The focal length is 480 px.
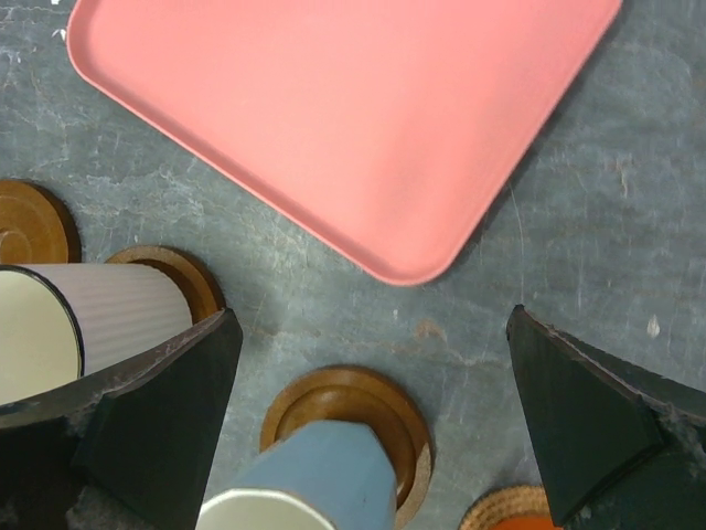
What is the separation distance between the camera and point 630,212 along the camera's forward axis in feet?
0.835

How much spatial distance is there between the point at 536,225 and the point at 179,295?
0.730ft

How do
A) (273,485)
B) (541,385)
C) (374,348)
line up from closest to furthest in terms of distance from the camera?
(541,385) < (273,485) < (374,348)

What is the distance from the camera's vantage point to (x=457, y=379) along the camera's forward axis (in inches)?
11.17

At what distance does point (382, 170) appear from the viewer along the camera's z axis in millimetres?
290

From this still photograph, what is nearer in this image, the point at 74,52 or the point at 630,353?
the point at 630,353

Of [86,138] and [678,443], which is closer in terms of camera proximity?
[678,443]

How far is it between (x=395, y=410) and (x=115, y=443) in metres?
0.219

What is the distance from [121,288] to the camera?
0.883 feet

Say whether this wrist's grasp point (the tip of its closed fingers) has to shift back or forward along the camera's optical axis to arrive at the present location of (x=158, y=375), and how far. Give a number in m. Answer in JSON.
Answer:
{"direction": "back", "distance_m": 0.053}

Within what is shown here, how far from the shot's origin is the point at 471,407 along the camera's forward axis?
28.2cm

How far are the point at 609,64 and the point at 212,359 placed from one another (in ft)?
0.848

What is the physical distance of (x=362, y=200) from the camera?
0.964 feet

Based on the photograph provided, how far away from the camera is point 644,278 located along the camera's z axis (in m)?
0.254

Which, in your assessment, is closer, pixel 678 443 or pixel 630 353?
pixel 678 443

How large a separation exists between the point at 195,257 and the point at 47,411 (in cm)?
26.3

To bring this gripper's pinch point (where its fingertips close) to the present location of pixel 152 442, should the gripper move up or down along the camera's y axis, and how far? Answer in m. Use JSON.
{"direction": "down", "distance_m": 0.017}

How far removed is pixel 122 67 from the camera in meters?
0.337

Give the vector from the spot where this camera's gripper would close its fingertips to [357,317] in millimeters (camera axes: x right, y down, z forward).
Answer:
(-3, 15, 150)

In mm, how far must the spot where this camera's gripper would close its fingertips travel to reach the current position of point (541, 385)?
53

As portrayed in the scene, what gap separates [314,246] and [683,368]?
0.223 meters

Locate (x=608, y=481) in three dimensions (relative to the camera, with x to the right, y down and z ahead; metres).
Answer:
(0.046, 0.039, 0.084)

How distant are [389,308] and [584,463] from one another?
0.662 feet

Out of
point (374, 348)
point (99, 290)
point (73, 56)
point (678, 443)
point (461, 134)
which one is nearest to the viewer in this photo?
point (678, 443)

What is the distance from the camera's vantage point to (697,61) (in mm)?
243

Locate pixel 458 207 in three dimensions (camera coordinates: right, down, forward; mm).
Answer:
(62, -34, 278)

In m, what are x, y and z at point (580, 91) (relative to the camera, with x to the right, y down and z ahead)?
(0.128, -0.097, 0.260)
